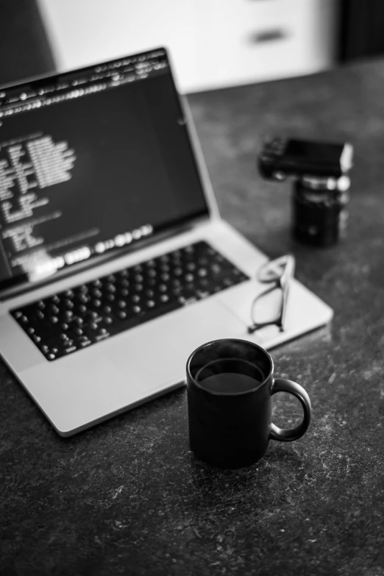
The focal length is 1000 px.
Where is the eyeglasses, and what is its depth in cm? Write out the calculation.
Position in the image: (273, 294)
Edges: (251, 333), (286, 254)
Span in the image = sqrt((286 - 251)**2 + (333 - 254)**2) = 86 px
Real span ~ 8.8 cm
Depth = focal length * real span / span in the image = 1000 * 8.8 / 86 = 102.3 cm
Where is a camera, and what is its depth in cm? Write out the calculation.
Position in the image: (312, 185)
Edges: (290, 138), (337, 240)
Span in the image = sqrt((337 - 290)**2 + (240 - 138)**2) = 112 px
Real span ~ 12.5 cm
Depth = focal length * real span / span in the image = 1000 * 12.5 / 112 = 111.6 cm
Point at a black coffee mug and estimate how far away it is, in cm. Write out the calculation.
Position in the image: (235, 403)
Edges: (225, 340), (246, 465)
Span in the image = sqrt((246 - 225)**2 + (465 - 340)**2) = 127 px
Real span ~ 10.9 cm
Depth = focal length * real span / span in the image = 1000 * 10.9 / 127 = 85.8 cm
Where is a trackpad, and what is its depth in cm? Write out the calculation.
Position in the image: (171, 343)
Edges: (120, 368), (232, 313)
Span in the image = sqrt((232 - 120)**2 + (368 - 313)**2) = 125 px
Real span ~ 12.3 cm
Depth = focal length * real span / span in the image = 1000 * 12.3 / 125 = 98.4 cm
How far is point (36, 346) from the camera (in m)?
0.992
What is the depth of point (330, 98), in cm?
146.1
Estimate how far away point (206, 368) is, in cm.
88.0
